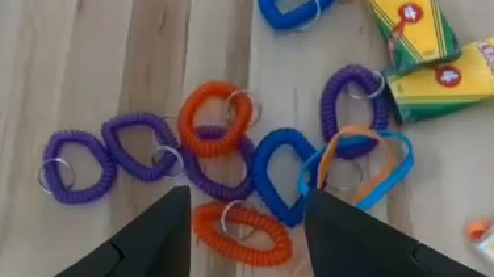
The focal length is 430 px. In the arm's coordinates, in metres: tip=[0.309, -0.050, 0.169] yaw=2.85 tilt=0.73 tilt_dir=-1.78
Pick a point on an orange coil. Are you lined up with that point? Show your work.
Orange coil: at (216, 89)
Spot straight below the gripper: (248, 269)
Error right in the image ≈ -0.016 m
Error up in the image ≈ 0.114 m
Image right, in the arm's axes = (cos(yaw), sin(yaw)) = (cos(2.85), sin(2.85)) = (-0.958, 0.287)
Image up, in the arm's axes = (-sin(yaw), cos(yaw)) = (-0.287, -0.958)
Move = error right × image right + error up × image up = -0.016 × (-0.958, 0.287) + 0.114 × (-0.287, -0.958) = (-0.017, -0.114) m
New position = tip + move = (0.309, -0.050) + (-0.017, -0.114) = (0.292, -0.164) m
Distance to move = √((-0.017)² + (-0.114)²) = 0.115 m
Lined up (within 0.02 m)? 0.115 ≥ 0.02, so no
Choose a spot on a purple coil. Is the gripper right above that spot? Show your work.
Purple coil: at (225, 193)
Spot straight below the gripper: (248, 269)
Error right in the image ≈ -0.012 m
Error up in the image ≈ 0.044 m
Image right, in the arm's axes = (cos(yaw), sin(yaw)) = (cos(2.85), sin(2.85)) = (-0.958, 0.287)
Image up, in the arm's axes = (-sin(yaw), cos(yaw)) = (-0.287, -0.958)
Move = error right × image right + error up × image up = -0.012 × (-0.958, 0.287) + 0.044 × (-0.287, -0.958) = (-0.001, -0.046) m
New position = tip + move = (0.309, -0.050) + (-0.001, -0.046) = (0.308, -0.096) m
Distance to move = √((-0.001)² + (-0.046)²) = 0.046 m
Lined up (within 0.02 m)? 0.046 ≥ 0.02, so no
